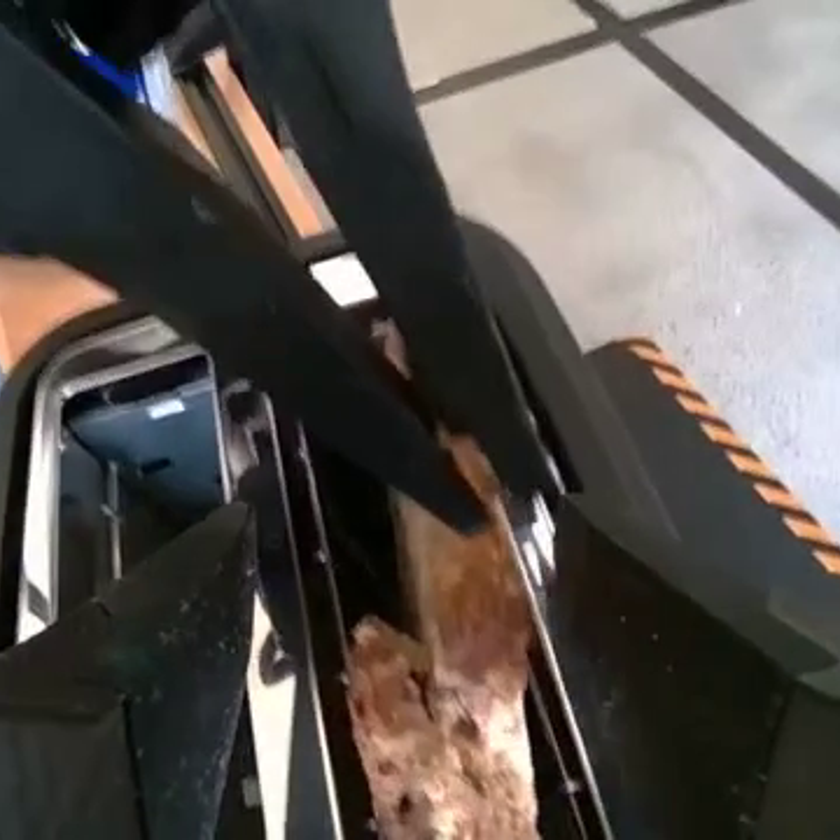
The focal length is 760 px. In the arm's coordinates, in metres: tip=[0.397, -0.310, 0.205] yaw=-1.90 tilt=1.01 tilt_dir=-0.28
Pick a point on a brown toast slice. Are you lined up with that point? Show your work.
Brown toast slice: at (435, 642)
Going straight down, the gripper lands at: (392, 545)
Offset right in the image ≈ 0.006 m
Offset up in the image ≈ -0.011 m
Image right, in the arm's axes = (cos(yaw), sin(yaw)) = (cos(-1.90), sin(-1.90)) = (-0.323, -0.946)
Image up, in the arm's axes = (-sin(yaw), cos(yaw)) = (0.946, -0.323)
Move = offset right × image right + offset up × image up = 0.006 × (-0.323, -0.946) + (-0.011) × (0.946, -0.323) = (-0.012, -0.002) m
Goal = tip + move = (0.397, -0.310) + (-0.012, -0.002) = (0.385, -0.312) m
Length of the move = √((-0.012)² + (-0.002)²) = 0.012 m
Lined up (within 0.02 m)? 0.012 < 0.02, so yes
